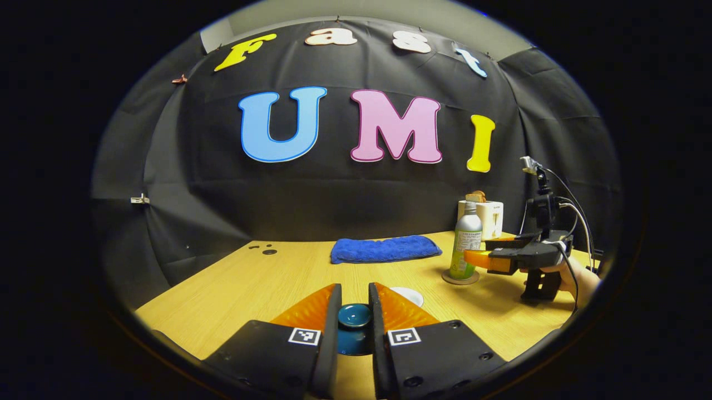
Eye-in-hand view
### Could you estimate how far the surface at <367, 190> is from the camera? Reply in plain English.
68.6 centimetres or so.

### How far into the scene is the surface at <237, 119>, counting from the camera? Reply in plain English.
About 48.9 centimetres.

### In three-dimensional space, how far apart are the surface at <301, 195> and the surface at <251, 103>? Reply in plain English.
Just about 47.0 centimetres.

